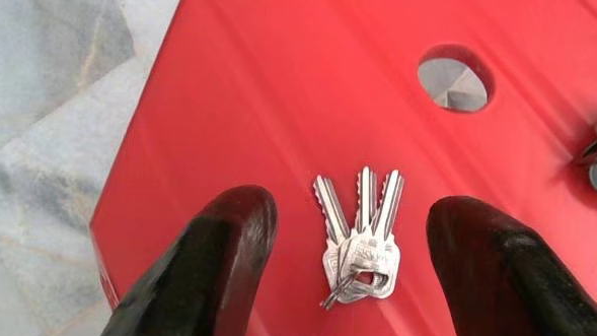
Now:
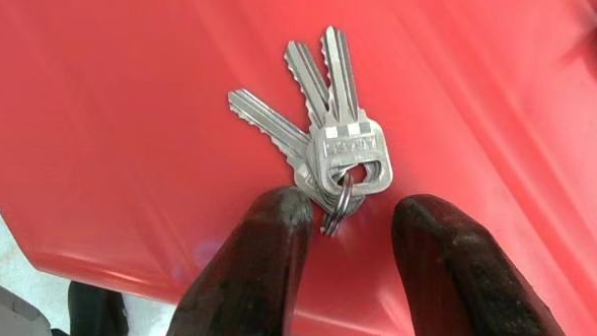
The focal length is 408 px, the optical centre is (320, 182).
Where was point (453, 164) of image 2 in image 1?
hidden
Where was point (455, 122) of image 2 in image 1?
hidden
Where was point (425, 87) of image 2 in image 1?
[435, 182]
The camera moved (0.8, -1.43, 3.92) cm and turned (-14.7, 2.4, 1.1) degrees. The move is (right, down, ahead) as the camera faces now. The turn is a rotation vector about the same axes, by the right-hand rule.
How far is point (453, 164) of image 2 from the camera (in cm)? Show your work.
Same point in image 1: hidden, so can't triangulate
Depth by eye ≈ 11.4 cm
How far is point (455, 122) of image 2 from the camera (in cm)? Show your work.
Same point in image 1: hidden, so can't triangulate
Depth by eye ≈ 11.6 cm
